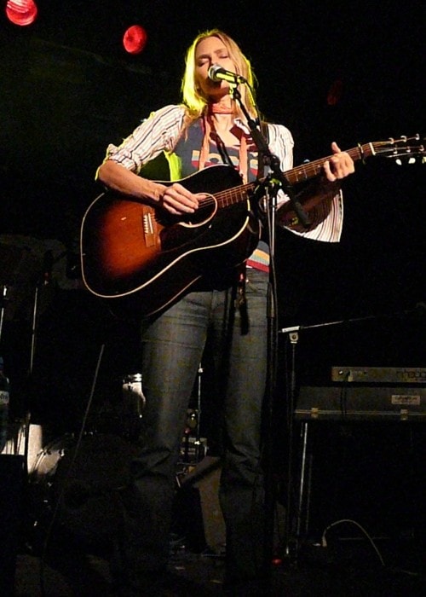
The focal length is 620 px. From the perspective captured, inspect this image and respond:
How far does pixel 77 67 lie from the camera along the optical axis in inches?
173

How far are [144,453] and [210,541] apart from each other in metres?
1.51

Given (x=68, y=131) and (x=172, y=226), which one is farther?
(x=68, y=131)

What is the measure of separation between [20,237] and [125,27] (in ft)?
6.85

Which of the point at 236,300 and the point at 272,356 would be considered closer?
the point at 272,356

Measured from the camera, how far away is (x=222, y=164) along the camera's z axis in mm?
2201

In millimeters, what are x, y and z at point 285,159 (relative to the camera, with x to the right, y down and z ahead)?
(270, -517, 2311)

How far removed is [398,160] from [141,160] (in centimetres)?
94

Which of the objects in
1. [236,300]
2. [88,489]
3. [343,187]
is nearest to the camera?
[236,300]

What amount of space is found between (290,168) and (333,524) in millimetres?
2218

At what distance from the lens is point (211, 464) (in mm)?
3570

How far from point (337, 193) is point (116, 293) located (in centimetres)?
88

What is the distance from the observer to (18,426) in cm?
387

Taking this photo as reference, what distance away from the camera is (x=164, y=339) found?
2031 millimetres

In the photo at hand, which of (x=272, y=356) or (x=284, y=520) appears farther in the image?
(x=284, y=520)

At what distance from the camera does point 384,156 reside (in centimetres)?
228

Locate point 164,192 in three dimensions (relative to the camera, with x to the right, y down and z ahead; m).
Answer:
(-0.16, -0.36, 2.09)

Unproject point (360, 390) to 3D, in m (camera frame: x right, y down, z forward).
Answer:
(0.80, 0.50, 3.38)

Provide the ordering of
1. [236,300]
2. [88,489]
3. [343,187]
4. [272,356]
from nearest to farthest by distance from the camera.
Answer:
[272,356] < [236,300] < [88,489] < [343,187]

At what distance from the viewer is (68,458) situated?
325cm

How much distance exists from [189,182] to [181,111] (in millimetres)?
333

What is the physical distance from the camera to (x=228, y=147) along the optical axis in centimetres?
226

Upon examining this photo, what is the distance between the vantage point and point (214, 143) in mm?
2264
